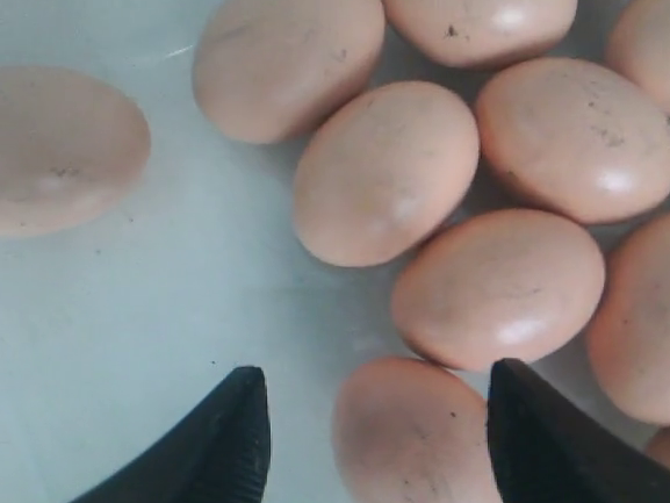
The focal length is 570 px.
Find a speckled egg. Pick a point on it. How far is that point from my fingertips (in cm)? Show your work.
Where the fingertips would meet: at (377, 406), depth ≈ 12.0 cm
Speckled egg: at (576, 137), depth ≈ 14.5 cm
Forward = object depth - fingertip depth = 14.5 - 12.0 = 2.5 cm
Right of the fingertips ≈ 5.0 cm
Down from the fingertips ≈ -6.1 cm
Straight-line distance = sqrt(forward^2 + right^2 + down^2) = sqrt(2.5^2 + 5.0^2 + (-6.1)^2) = 8.3 cm
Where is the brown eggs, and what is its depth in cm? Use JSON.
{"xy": [417, 460], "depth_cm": 13.2}
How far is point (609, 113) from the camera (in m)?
0.14
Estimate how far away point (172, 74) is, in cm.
18.5
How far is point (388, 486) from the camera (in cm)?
13.3
